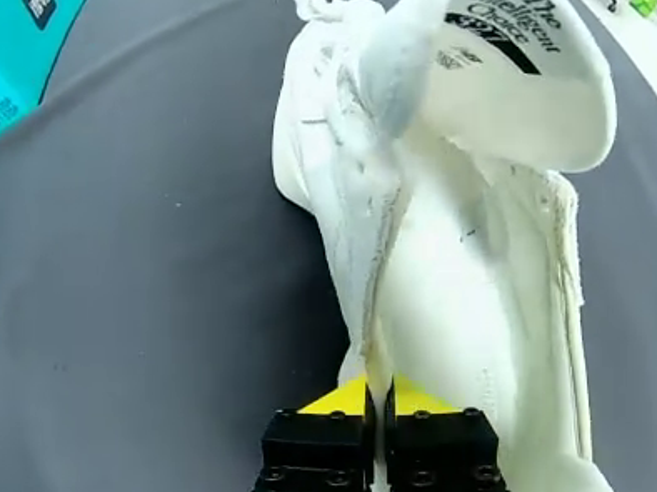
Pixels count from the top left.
distance camera to the point at 219,316 - 18.3 cm
distance camera to the point at 165,162 - 21.2 cm
distance camera to the point at 270,187 - 20.5 cm
distance camera to the point at 305,404 - 16.9 cm
